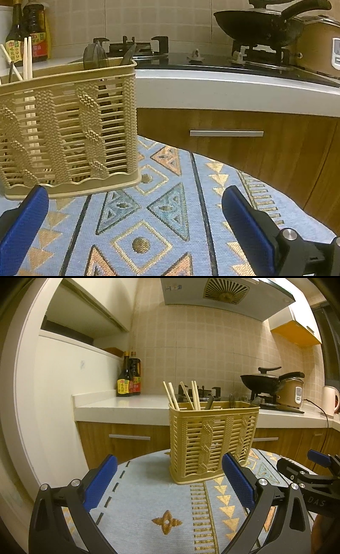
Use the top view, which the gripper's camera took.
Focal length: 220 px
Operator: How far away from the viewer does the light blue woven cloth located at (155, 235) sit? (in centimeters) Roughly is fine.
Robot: 20 cm.
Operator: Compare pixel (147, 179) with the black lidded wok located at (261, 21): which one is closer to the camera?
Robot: Pixel (147, 179).
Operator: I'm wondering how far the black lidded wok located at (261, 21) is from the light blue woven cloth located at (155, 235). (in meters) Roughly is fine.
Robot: 0.57 m.
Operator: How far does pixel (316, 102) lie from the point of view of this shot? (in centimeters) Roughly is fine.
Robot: 36 cm.
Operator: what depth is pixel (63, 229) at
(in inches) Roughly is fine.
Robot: 7 in.
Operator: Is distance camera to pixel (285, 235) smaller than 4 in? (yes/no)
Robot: Yes.
